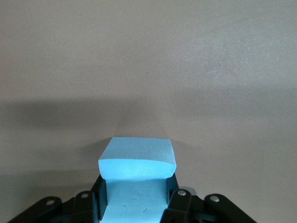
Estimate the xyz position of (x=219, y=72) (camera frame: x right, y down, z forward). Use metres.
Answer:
(0.071, -0.040, 0.181)

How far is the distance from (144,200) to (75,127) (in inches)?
4.20

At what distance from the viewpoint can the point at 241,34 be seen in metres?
0.176

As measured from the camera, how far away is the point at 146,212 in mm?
135

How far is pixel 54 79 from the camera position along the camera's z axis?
0.600 feet

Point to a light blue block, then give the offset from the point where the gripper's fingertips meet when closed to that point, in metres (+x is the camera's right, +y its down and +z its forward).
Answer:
(138, 163), offset (0.003, -0.023, -0.035)

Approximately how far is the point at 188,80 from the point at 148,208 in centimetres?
12.1

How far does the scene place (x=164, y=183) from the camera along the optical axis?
0.435ft

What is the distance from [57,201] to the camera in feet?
0.349

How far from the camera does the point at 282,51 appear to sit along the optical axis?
0.178 m

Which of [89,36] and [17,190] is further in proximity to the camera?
[17,190]

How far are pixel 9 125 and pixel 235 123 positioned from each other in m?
0.242

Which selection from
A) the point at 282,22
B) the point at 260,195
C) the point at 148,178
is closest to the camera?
the point at 148,178

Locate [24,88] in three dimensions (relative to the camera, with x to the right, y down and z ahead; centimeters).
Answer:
(-13.0, -2.5, 18.4)

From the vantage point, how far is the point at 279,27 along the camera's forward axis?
175 mm

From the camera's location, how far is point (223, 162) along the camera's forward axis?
195mm

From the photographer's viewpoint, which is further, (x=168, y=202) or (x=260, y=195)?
(x=260, y=195)

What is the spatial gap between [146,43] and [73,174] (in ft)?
0.529
